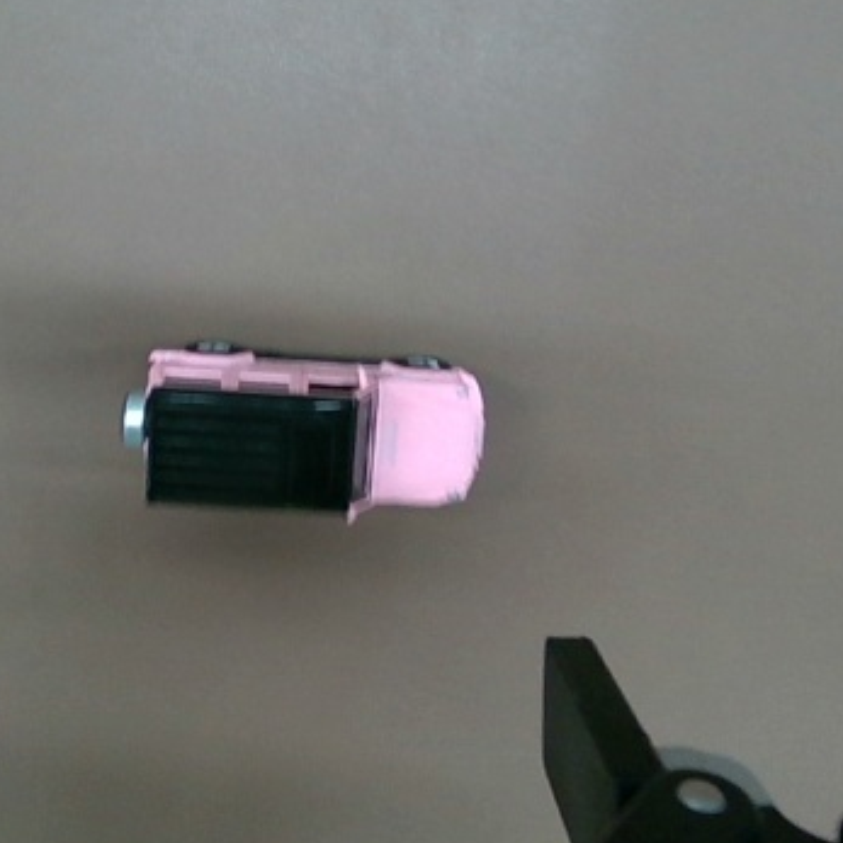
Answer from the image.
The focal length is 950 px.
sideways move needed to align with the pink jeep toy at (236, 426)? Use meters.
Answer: 0.02 m left, more or less.
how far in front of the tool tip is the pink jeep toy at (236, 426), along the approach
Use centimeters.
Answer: Still 16 cm.
